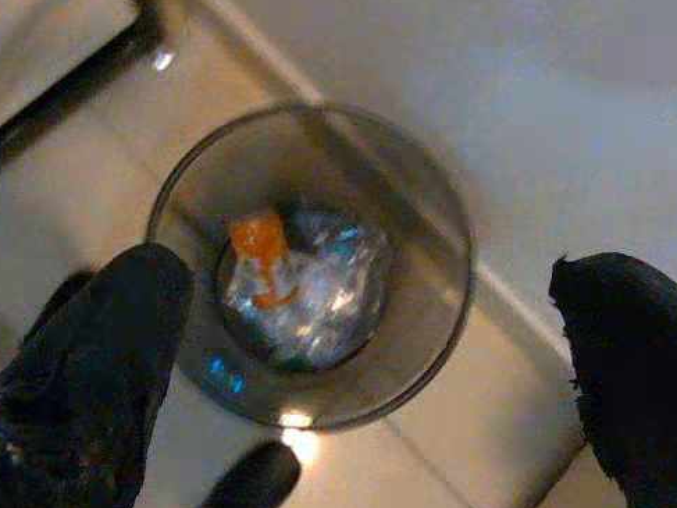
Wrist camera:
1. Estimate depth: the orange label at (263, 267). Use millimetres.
583 millimetres, roughly.
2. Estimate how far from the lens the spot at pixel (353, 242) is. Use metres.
That's 0.586 metres.
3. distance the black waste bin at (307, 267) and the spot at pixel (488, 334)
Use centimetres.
Roughly 24.3 centimetres in a straight line.
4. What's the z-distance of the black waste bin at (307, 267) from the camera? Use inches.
The camera is 23.1 inches from the black waste bin at (307, 267).
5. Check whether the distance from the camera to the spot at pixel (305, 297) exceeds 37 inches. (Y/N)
N
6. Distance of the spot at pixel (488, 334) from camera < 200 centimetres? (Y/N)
Y
